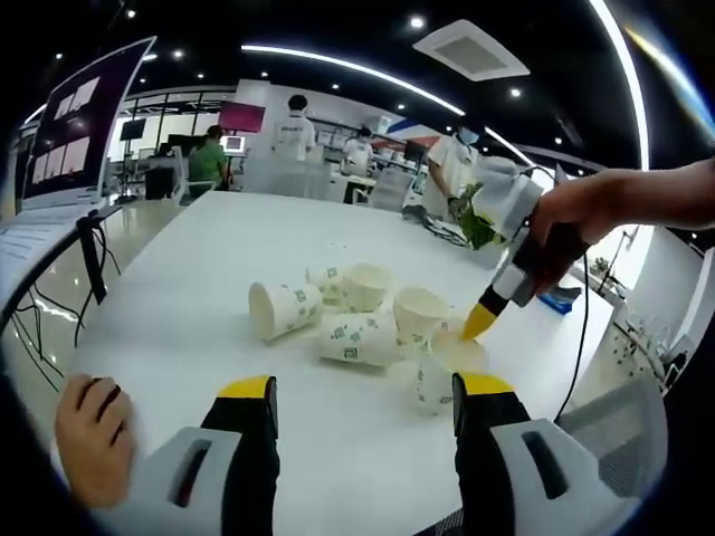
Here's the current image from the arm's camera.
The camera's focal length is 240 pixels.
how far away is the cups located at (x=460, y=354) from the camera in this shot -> ~21.9 cm.
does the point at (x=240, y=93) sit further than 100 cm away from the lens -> Yep.
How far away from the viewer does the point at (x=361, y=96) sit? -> ~357.4 cm.
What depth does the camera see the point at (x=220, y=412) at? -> ~6.6 cm.
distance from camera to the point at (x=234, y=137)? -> ~196.6 cm.
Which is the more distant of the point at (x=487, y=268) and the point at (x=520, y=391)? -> The point at (x=487, y=268).
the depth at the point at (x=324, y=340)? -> ~26.1 cm.
